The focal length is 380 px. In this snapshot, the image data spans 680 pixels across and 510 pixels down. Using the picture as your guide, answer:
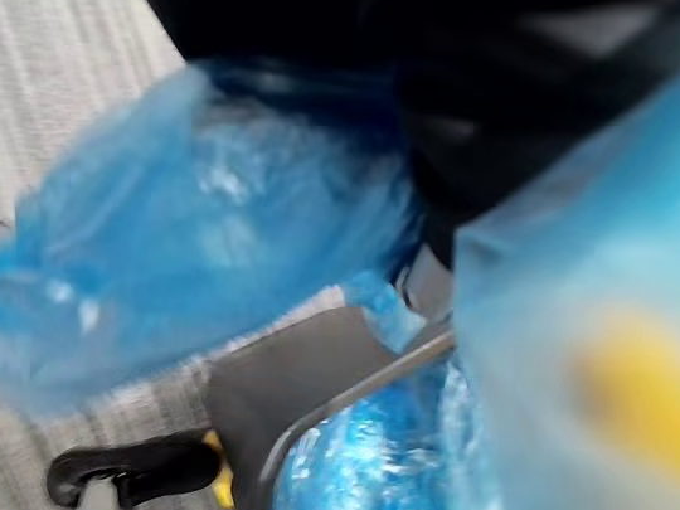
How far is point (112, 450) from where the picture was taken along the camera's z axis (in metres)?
0.482

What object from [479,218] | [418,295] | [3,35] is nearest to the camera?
[479,218]

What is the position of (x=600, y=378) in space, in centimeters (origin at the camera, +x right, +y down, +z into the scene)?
(5.2, 2.4, 7.1)

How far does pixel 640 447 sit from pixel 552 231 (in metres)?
0.071

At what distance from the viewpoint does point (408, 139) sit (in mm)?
66

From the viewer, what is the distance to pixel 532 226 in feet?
0.211

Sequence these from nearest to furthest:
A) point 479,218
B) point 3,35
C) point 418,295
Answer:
point 479,218
point 418,295
point 3,35

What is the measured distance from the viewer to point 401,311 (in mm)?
104

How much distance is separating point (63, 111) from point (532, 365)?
59.5 centimetres

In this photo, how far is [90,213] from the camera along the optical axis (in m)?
0.081

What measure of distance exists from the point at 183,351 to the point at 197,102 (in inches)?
2.42

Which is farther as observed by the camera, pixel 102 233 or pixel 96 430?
pixel 96 430

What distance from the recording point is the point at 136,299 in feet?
0.288

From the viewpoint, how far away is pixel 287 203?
0.078 metres

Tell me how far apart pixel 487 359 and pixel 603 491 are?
7.5 cm

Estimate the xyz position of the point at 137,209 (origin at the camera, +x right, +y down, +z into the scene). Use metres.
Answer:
(-0.040, -0.009, 0.079)

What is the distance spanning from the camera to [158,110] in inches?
3.05

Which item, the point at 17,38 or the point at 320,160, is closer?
the point at 320,160

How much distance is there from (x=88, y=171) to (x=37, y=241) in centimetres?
1.9

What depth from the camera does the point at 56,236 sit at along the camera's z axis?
83 mm

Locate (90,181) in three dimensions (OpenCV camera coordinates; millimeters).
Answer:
(-49, -14, 81)

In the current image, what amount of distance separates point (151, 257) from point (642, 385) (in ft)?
0.348

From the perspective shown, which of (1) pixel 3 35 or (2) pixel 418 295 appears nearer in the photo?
(2) pixel 418 295
